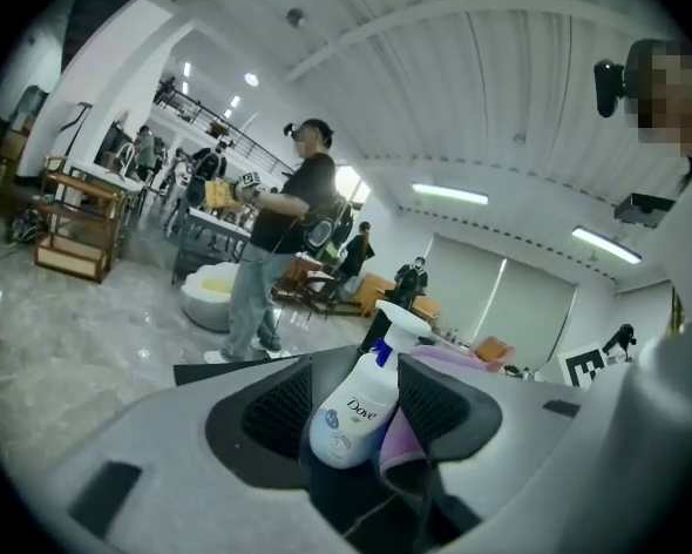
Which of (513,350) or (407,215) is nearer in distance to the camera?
(513,350)

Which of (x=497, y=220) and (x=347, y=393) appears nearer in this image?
(x=347, y=393)

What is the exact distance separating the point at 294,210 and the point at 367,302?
3552 mm

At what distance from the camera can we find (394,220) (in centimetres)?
464.3

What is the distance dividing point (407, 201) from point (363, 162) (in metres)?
1.56

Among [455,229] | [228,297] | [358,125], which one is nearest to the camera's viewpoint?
[228,297]

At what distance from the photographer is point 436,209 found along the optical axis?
3.62 m

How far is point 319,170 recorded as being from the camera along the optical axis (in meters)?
0.81

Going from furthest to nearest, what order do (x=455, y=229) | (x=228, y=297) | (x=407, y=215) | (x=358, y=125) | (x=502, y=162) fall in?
(x=407, y=215)
(x=455, y=229)
(x=358, y=125)
(x=502, y=162)
(x=228, y=297)

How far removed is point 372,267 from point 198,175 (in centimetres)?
417.5

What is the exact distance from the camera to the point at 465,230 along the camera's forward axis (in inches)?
140.49

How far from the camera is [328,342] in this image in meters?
2.10

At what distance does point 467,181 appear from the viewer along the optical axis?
2.19 m

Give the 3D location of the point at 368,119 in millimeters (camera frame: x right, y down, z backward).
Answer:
(299, -2215, -1965)

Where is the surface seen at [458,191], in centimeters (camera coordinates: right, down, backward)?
(159.1, -121.2, -210.8)

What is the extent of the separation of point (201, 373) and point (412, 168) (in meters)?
3.14

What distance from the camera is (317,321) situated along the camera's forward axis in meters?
2.51

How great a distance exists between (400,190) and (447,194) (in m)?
1.53

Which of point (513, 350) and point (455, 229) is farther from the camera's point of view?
point (455, 229)

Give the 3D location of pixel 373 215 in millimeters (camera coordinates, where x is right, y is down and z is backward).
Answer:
(811, -1830, -5038)

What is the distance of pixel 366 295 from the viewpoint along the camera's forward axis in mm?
4283

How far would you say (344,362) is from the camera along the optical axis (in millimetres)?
364

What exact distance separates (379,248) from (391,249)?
1.104 feet
